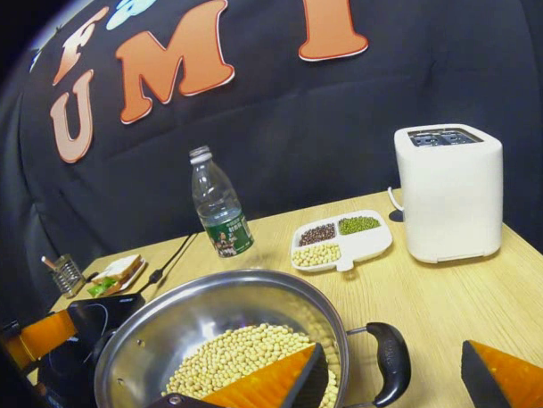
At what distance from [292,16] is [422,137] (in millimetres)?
523

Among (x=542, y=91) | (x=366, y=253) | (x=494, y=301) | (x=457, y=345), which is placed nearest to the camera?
(x=457, y=345)

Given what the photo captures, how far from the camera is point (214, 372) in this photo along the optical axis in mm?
254

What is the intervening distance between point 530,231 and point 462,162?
2.173 ft

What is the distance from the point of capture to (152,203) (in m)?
0.825

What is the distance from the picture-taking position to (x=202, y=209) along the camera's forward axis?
404 mm

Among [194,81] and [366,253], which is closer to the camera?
[366,253]

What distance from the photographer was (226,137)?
0.734 meters

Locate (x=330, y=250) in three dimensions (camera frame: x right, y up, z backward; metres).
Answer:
(0.085, -0.077, -0.411)

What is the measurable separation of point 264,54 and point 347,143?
0.344 meters

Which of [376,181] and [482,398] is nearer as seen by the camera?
[482,398]

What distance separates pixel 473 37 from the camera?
48.9 centimetres

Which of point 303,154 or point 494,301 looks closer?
point 494,301

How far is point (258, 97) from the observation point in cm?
68.4

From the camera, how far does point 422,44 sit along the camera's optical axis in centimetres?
55.6

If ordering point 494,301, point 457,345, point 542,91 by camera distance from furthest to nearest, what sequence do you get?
point 542,91 → point 494,301 → point 457,345

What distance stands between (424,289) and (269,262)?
27.2 centimetres

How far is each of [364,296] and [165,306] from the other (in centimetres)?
24.9

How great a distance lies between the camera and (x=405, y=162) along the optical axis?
0.297 m

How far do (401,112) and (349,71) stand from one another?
17.9 cm

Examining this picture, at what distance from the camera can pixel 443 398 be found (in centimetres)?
14.2

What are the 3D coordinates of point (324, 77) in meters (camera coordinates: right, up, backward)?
(0.102, 0.353, -0.642)

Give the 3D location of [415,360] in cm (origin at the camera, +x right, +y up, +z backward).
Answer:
(11.3, -15.8, -19.4)
